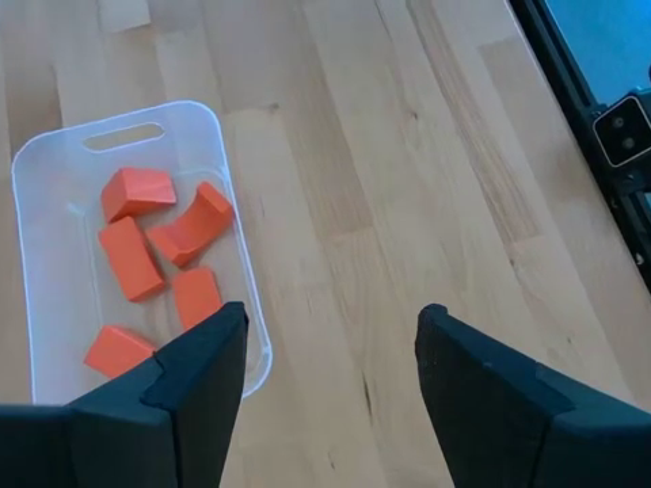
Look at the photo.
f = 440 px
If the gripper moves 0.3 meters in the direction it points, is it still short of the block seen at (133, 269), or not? no
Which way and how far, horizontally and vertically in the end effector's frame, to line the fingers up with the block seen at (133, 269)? To center the block seen at (133, 269) on the tool axis, the gripper moves 0.130 meters left and 0.074 meters down.
